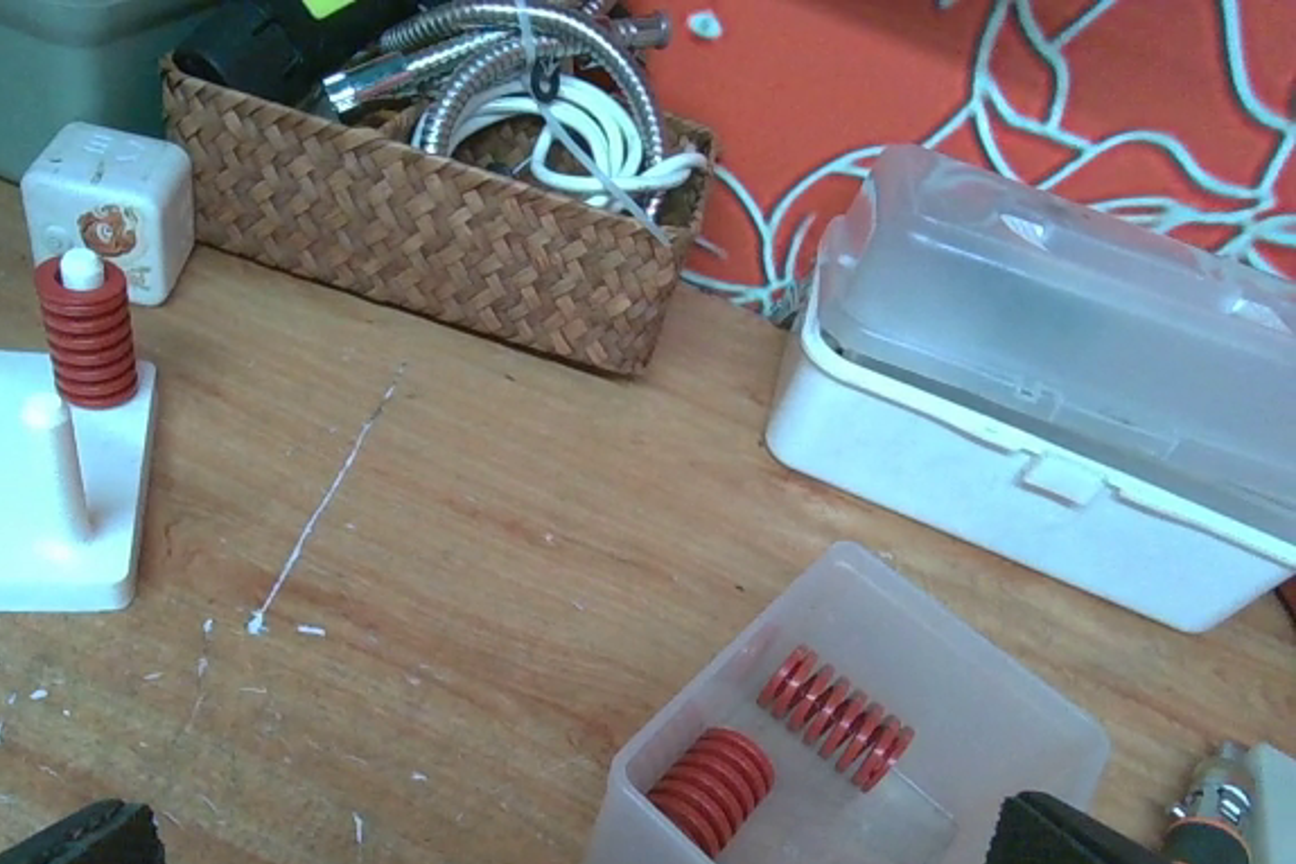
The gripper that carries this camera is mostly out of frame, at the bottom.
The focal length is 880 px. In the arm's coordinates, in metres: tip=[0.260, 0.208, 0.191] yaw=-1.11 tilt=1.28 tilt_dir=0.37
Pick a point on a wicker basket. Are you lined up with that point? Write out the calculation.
Wicker basket: at (416, 204)
Spot straight below the gripper: below the picture
Error right in the picture: about -0.050 m
Error up in the picture: about 0.356 m
Picture right, in the arm's axes = (cos(yaw), sin(yaw)) = (cos(-1.11), sin(-1.11)) = (0.445, -0.896)
Picture up, in the arm's axes = (-sin(yaw), cos(yaw)) = (0.896, 0.445)
Move = error right * picture right + error up * picture up = -0.050 * (0.445, -0.896) + 0.356 * (0.896, 0.445) = (0.297, 0.203) m
Goal = tip + move = (0.260, 0.208) + (0.297, 0.203) = (0.557, 0.411) m
Distance to move = sqrt(0.297^2 + 0.203^2) = 0.360 m
Lined up (within 0.02 m)? 0.360 >= 0.02, so no
